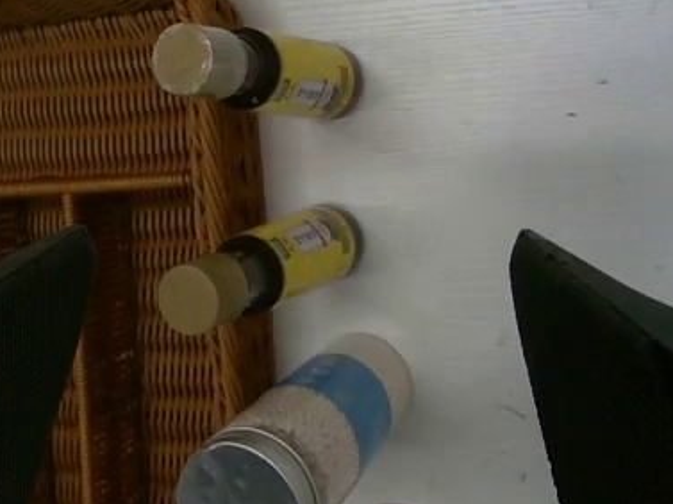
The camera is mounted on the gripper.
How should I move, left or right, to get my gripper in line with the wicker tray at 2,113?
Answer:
Left
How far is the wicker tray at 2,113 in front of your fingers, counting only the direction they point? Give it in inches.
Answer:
9.9 in
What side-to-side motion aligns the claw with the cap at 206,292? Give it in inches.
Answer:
1.6 in left
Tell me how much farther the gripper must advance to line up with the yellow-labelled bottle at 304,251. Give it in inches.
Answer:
3.8 in
